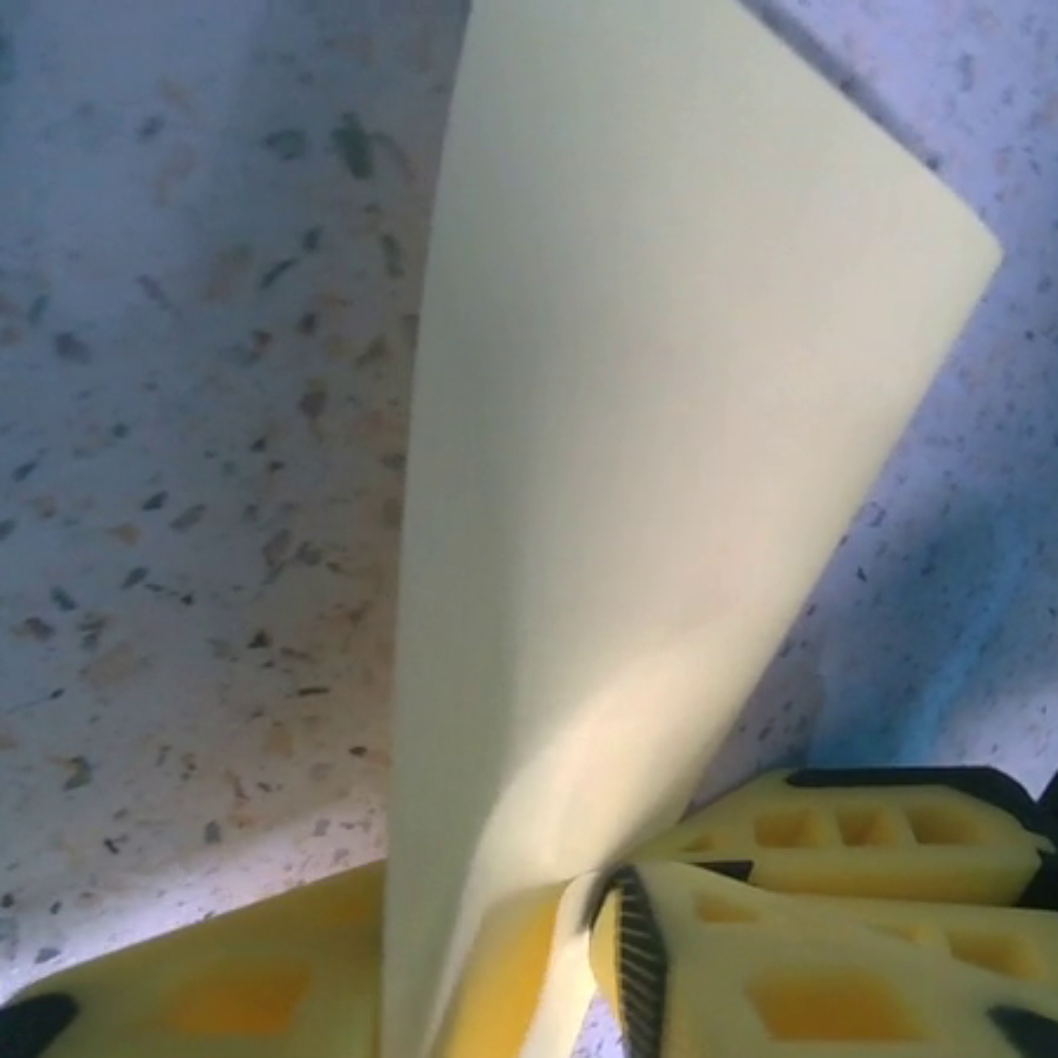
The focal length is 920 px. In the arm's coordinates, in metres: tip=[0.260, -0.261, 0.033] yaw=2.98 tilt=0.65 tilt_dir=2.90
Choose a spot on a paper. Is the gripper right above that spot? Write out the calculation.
Paper: pixel (660, 425)
Going straight down, the gripper lands at: (502, 870)
Offset right in the image ≈ 0.031 m
Offset up in the image ≈ 0.040 m
Image right, in the arm's axes = (cos(yaw), sin(yaw)) = (cos(2.98), sin(2.98)) = (-0.987, 0.161)
Image up, in the arm's axes = (-sin(yaw), cos(yaw)) = (-0.161, -0.987)
Move = offset right × image right + offset up × image up = 0.031 × (-0.987, 0.161) + 0.040 × (-0.161, -0.987) = (-0.037, -0.034) m
Goal = tip + move = (0.260, -0.261) + (-0.037, -0.034) = (0.223, -0.295) m
Distance to move = √((-0.037)² + (-0.034)²) = 0.050 m
Lined up (within 0.02 m)? 0.050 ≥ 0.02, so no
